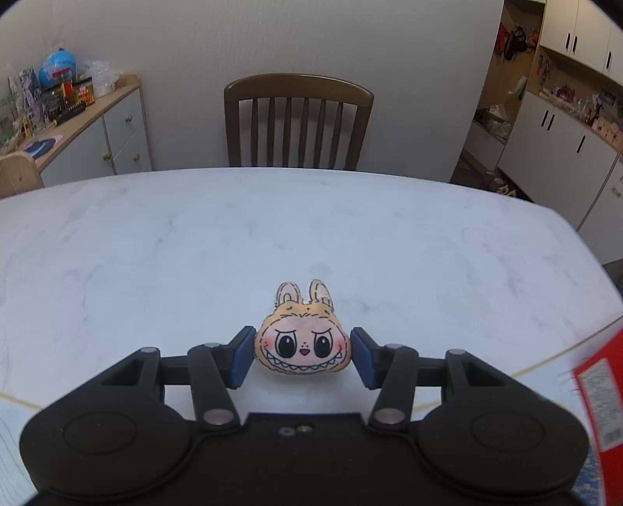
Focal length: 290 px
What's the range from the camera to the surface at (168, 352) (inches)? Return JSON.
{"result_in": 7.4}
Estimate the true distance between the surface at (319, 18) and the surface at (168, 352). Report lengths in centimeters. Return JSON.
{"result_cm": 98.1}
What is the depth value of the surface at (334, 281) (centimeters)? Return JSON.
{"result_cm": 25.0}
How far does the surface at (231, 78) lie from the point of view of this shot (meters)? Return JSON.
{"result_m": 0.780}
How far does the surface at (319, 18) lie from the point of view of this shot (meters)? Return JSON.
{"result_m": 0.666}
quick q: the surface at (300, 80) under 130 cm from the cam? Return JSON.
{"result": true}
